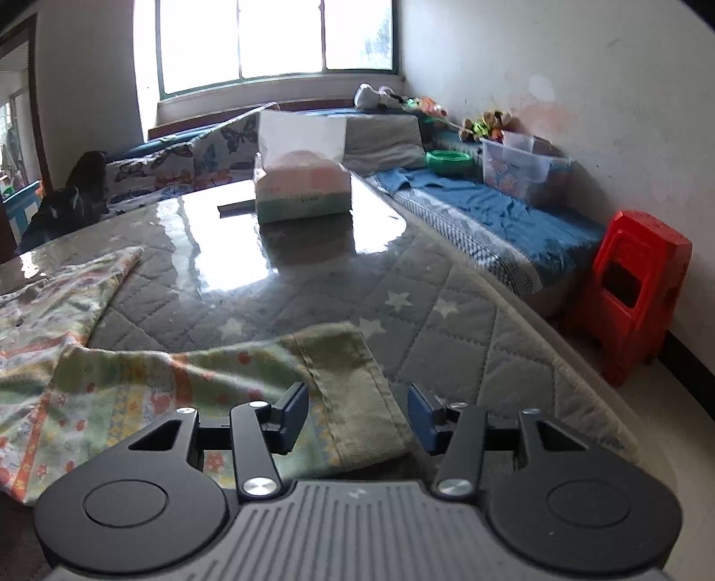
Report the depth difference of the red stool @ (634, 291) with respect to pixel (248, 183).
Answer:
29.5 cm.
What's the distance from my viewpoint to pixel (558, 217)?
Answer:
121.2 cm.
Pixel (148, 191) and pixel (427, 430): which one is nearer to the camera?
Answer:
Pixel (427, 430).
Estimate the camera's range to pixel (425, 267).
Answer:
29.4 cm.
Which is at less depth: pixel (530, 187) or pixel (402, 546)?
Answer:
Pixel (402, 546).
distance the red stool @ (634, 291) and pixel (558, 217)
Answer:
50.0 cm.
